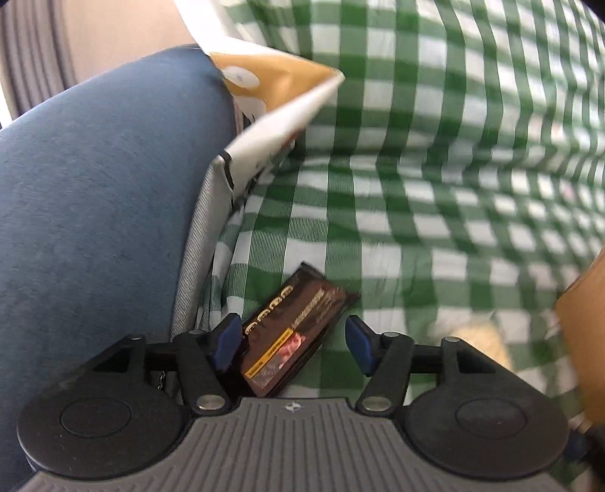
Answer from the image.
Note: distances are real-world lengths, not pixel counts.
How far is the spot at pixel column 405, row 196 away from the spot at pixel column 131, row 108?
Somewhere around 27.2 centimeters.
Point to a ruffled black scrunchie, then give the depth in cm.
There isn't a ruffled black scrunchie in this view.
For the spot at pixel column 520, row 259 and the dark brown snack bar, whose distance to the camera is larger?
The spot at pixel column 520, row 259 is the more distant one.
What is the direct line distance between the green checked cloth seen at column 396, row 226 and the spot at pixel column 425, row 226?
Looks like 3.1 centimeters.
please estimate depth for the spot at pixel column 73, row 287
About 7.6 centimeters from the camera.
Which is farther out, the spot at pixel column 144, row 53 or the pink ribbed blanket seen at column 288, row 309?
I can't see the pink ribbed blanket here.
